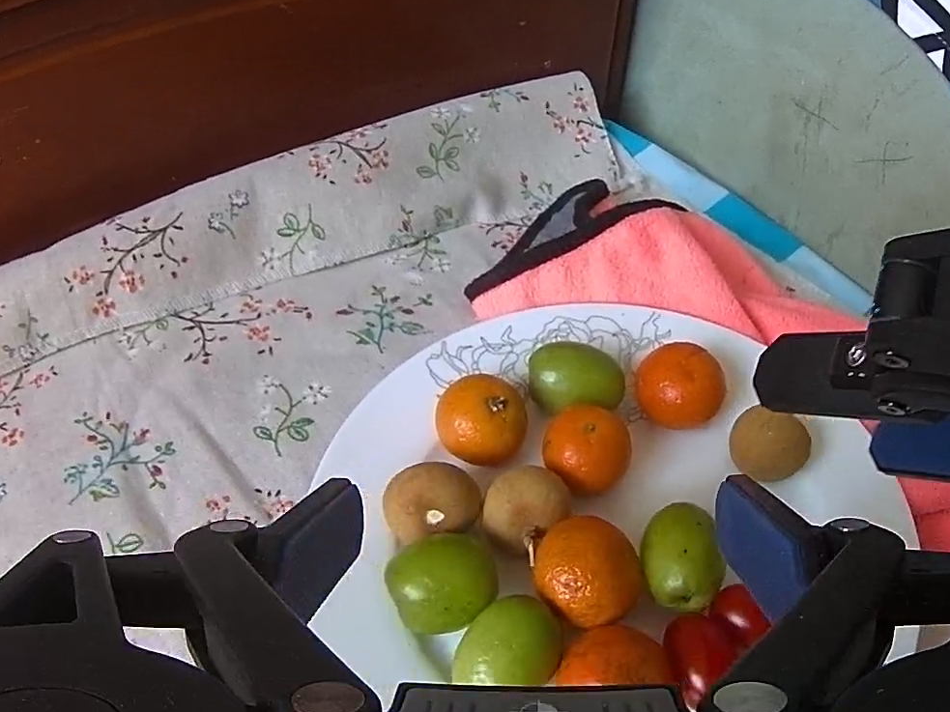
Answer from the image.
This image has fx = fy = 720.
What's the range from the camera to the pink towel seen at (661, 256)?
Approximately 30.4 cm.

Test: the small orange fruit seen at (483, 422) width greater than 6 cm? Answer yes or no.
No.

closer to camera: the small orange fruit seen at (483, 422) or the floral cloth seen at (161, 374)?
The small orange fruit.

